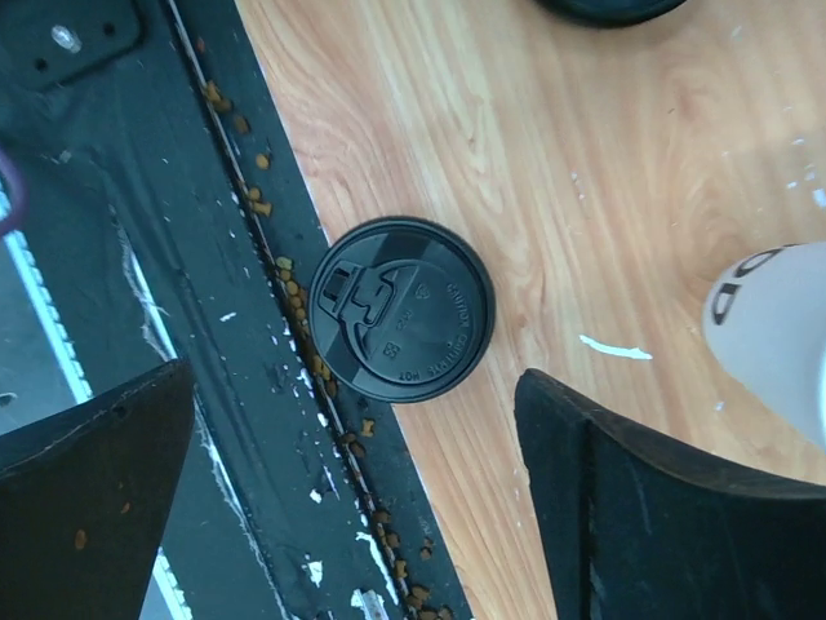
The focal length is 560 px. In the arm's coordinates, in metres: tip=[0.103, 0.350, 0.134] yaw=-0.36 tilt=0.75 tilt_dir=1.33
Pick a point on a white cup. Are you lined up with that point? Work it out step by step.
White cup: at (816, 309)
Spot straight below the gripper: (392, 313)
Offset right in the image ≈ 0.131 m
Offset up in the image ≈ 0.014 m
Image right, in the arm's axes = (cos(yaw), sin(yaw)) = (cos(-0.36), sin(-0.36)) = (0.936, -0.352)
Image up, in the arm's axes = (-sin(yaw), cos(yaw)) = (0.352, 0.936)
Move = offset right × image right + offset up × image up = 0.131 × (0.936, -0.352) + 0.014 × (0.352, 0.936) = (0.128, -0.033) m
New position = tip + move = (0.103, 0.350) + (0.128, -0.033) = (0.231, 0.317) m
Distance to move = √(0.128² + (-0.033)²) = 0.132 m
Lined up (within 0.02 m)? 0.132 ≥ 0.02, so no
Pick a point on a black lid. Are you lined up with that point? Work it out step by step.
Black lid: at (402, 293)
Spot straight below the gripper: (392, 313)
Offset right in the image ≈ 0.004 m
Offset up in the image ≈ 0.009 m
Image right, in the arm's axes = (cos(yaw), sin(yaw)) = (cos(-0.36), sin(-0.36)) = (0.936, -0.352)
Image up, in the arm's axes = (-sin(yaw), cos(yaw)) = (0.352, 0.936)
Move = offset right × image right + offset up × image up = 0.004 × (0.936, -0.352) + 0.009 × (0.352, 0.936) = (0.007, 0.007) m
New position = tip + move = (0.103, 0.350) + (0.007, 0.007) = (0.110, 0.357) m
Distance to move = √(0.007² + 0.007²) = 0.010 m
Lined up (within 0.02 m)? 0.010 < 0.02, so yes
